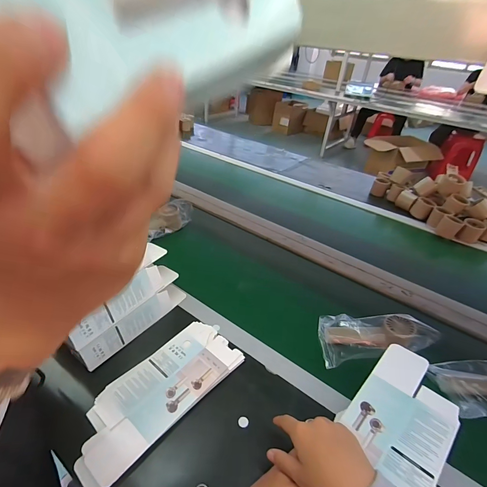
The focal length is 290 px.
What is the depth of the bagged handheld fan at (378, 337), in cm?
54.5
